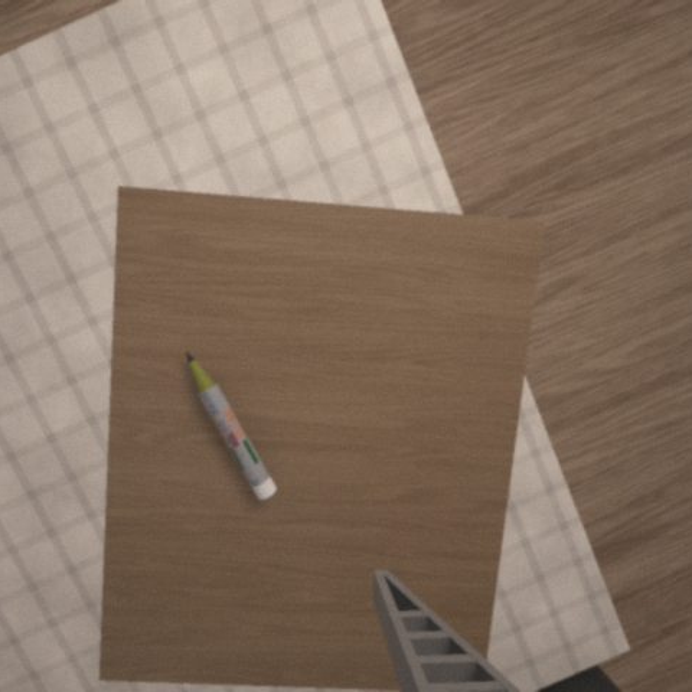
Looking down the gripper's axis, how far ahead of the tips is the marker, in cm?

22.0

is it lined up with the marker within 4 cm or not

yes

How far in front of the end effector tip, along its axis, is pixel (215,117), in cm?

23.5

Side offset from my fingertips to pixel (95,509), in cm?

9.6 to the left

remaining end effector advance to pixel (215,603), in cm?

23.4

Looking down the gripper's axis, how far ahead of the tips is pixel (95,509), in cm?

23.2

